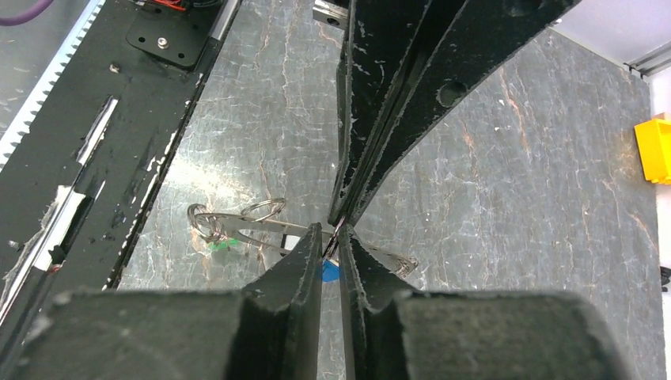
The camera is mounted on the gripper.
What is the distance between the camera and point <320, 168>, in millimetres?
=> Point <320, 168> sits about 387mm away.
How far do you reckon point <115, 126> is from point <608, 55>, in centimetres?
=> About 86.2cm, straight-line.
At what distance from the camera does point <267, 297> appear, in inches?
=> Roughly 2.9in.
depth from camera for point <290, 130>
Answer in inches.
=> 15.2in or so.
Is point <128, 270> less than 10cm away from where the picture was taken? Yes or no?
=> no
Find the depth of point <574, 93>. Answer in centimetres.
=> That's 55.7cm.
